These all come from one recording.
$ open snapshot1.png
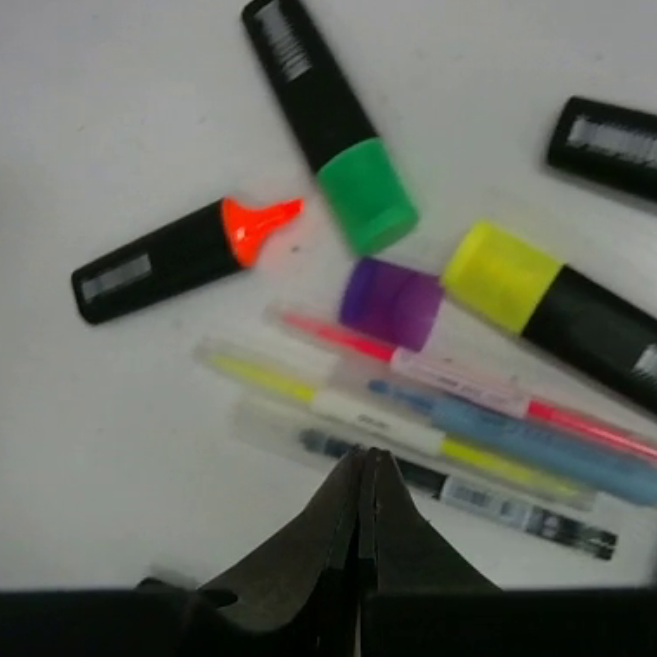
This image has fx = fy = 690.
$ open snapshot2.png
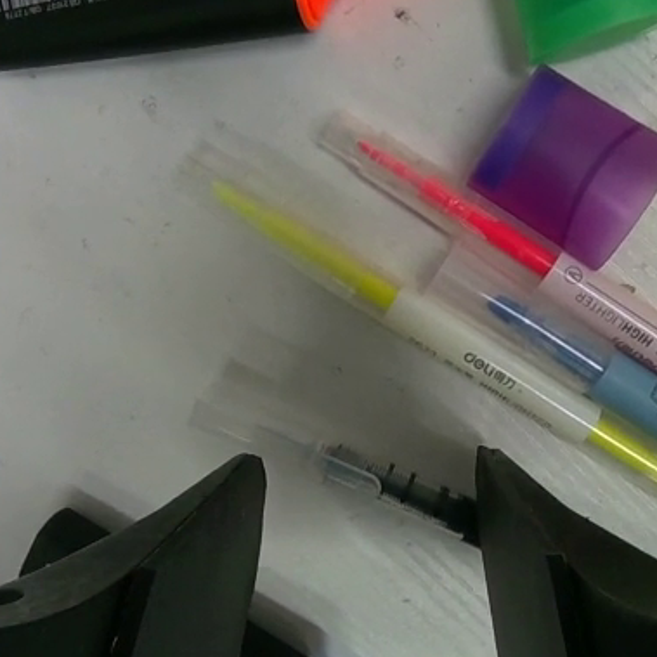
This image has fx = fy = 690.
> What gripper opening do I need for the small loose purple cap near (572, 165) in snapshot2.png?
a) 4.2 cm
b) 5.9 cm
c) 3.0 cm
c
